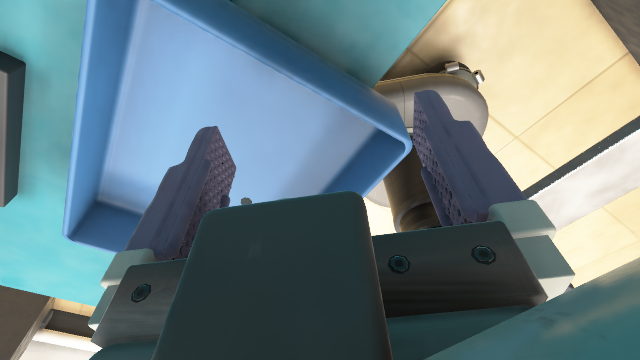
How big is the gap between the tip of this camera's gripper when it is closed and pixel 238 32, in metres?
0.073

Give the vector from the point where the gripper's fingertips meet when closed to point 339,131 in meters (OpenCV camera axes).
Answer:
(0.018, -0.017, 0.105)

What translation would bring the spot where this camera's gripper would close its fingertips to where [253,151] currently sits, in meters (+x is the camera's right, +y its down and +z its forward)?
(-0.057, -0.002, 0.117)

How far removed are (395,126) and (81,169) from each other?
0.231 m

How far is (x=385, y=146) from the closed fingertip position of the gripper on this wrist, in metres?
0.097

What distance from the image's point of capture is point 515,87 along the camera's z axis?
1083mm

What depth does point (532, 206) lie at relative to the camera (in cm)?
8.3

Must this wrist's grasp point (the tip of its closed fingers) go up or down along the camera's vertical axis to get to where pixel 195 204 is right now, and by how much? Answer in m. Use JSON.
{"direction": "down", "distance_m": 0.033}

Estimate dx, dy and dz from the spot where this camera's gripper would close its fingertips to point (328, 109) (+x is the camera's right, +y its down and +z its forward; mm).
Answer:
(8, -33, 91)

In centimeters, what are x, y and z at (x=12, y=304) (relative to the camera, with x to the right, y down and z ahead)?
(-169.7, 68.7, 171.0)

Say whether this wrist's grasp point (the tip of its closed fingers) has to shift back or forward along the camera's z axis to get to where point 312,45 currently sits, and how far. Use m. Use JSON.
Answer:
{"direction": "forward", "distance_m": 0.063}

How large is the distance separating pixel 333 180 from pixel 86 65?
199mm

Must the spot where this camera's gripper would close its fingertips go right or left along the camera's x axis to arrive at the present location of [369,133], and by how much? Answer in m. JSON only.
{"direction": "right", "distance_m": 0.043}

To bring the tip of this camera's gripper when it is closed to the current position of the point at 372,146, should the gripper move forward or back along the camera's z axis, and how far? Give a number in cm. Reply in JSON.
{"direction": "forward", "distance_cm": 10.0}

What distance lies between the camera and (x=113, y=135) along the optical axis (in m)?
0.259

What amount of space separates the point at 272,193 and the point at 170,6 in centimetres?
18.7

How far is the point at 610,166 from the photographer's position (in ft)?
0.847

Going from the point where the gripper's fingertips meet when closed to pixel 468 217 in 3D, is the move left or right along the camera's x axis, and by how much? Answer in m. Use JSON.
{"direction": "right", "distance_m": 0.044}

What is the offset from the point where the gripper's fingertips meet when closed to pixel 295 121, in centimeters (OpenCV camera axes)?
(-1.9, -2.4, 9.8)

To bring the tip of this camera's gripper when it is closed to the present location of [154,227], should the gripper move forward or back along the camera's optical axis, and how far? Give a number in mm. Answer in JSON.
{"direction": "back", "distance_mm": 53}
